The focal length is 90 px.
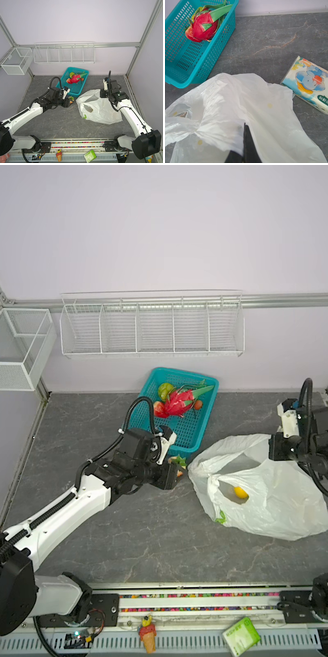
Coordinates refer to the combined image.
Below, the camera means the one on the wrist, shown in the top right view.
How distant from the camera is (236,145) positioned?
7.5 centimetres

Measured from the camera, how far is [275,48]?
0.352 meters

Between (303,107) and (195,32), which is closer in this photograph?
(303,107)

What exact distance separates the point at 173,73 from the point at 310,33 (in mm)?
526

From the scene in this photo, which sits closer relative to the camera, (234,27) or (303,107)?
(303,107)

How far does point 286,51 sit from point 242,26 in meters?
0.219

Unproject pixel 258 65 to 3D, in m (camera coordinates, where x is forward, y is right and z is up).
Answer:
(0.344, 0.043, 0.056)

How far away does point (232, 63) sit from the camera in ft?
1.193

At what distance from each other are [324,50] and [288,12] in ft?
0.681

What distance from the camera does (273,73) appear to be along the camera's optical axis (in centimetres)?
32.7

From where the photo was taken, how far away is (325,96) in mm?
231

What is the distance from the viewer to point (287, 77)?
0.259 m

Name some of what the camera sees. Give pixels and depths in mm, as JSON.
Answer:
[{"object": "cartoon-printed packet", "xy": [315, 86], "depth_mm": 239}]

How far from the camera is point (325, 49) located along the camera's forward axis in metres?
0.322

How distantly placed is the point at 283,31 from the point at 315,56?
144mm

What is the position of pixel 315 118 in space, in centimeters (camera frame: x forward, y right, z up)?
(27.4, 19.6, -9.9)

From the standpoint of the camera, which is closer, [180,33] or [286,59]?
[286,59]

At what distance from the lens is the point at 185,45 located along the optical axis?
42.3 cm
